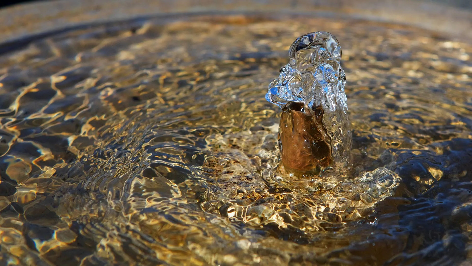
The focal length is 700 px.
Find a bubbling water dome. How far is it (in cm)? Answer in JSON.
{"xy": [312, 106], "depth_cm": 44.2}
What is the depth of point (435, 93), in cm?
54.7
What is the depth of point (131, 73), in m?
0.59
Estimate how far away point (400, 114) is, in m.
0.52
